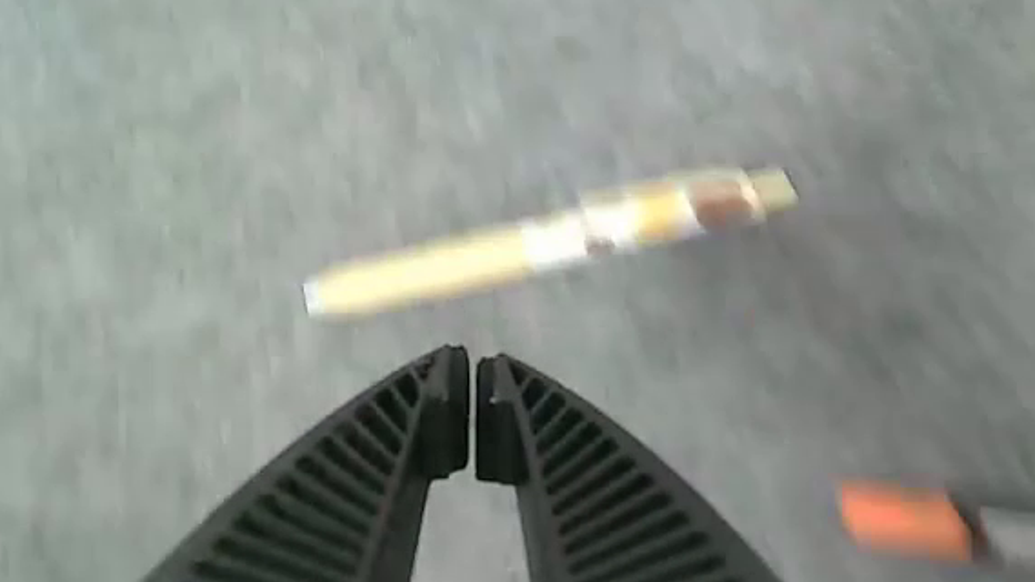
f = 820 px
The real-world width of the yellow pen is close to 0.7in.
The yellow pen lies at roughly 10.0in from the camera.
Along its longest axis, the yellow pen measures 6.1in.
